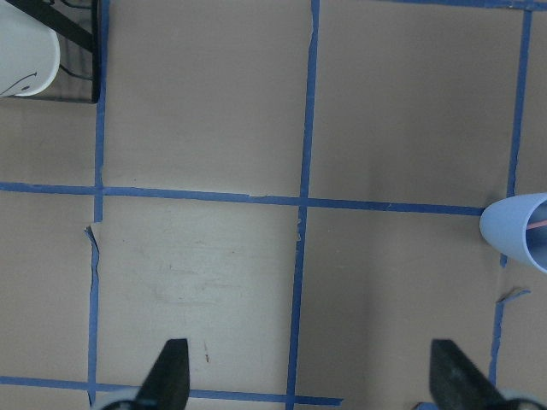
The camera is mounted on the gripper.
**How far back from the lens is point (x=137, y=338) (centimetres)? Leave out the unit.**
47.5

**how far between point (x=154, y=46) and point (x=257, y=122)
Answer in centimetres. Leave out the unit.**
14.6

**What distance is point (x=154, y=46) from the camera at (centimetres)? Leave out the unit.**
45.4

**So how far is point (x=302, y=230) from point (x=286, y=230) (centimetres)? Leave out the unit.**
1.9

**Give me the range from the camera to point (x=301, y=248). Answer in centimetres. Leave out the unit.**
46.7

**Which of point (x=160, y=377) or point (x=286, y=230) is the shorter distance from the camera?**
point (x=160, y=377)

